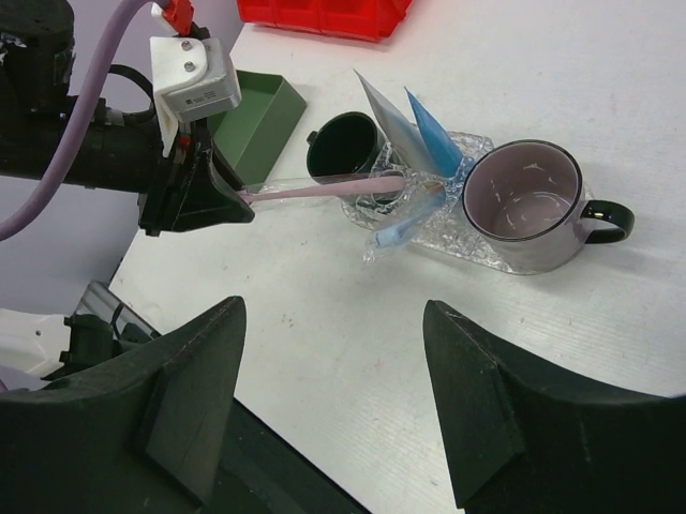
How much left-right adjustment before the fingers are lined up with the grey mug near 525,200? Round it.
18 centimetres right, roughly.
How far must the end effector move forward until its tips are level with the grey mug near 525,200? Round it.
The grey mug near 525,200: 21 centimetres.
